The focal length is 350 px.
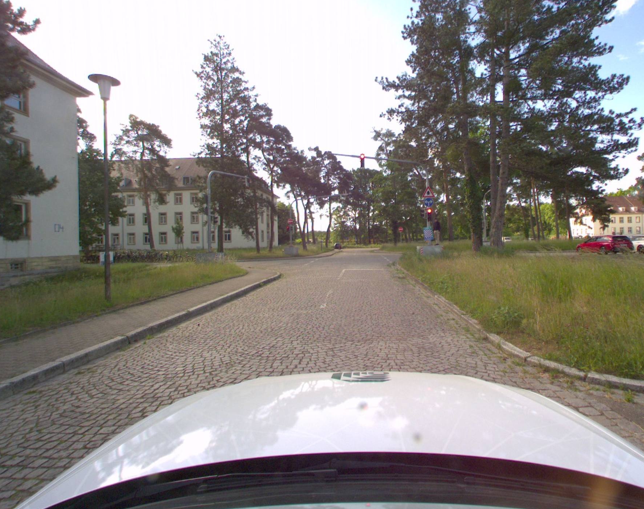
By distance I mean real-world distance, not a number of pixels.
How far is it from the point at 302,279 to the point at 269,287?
6.81ft

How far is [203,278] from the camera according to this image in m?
14.3

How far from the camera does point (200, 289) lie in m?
12.2

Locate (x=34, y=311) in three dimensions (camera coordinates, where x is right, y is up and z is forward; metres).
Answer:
(-5.54, -1.08, 7.56)

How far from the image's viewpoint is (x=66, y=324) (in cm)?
731

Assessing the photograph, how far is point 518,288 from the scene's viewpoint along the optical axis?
7.11 metres

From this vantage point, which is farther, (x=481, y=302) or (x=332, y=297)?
(x=332, y=297)

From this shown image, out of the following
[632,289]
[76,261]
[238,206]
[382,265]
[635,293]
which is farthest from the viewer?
[238,206]

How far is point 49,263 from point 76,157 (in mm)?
7229

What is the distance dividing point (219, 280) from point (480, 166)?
20453 millimetres

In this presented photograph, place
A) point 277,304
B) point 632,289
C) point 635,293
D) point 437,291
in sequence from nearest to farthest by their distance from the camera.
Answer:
1. point 635,293
2. point 632,289
3. point 277,304
4. point 437,291

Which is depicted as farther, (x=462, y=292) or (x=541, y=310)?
(x=462, y=292)

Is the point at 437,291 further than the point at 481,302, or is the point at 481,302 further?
the point at 437,291

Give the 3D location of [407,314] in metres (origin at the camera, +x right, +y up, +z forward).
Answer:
(1.84, -1.26, 7.38)

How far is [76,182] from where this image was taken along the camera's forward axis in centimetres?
2513

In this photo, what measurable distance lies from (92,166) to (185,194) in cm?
2820

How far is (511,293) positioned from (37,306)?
31.8 ft

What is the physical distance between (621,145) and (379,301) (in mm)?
18762

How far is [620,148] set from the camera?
18.6 meters

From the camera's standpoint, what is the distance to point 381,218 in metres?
50.9

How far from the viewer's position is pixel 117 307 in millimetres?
8793

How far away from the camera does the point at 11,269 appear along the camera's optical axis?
21.0 metres

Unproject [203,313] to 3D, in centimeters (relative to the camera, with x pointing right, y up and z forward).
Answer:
(-284, -141, 912)
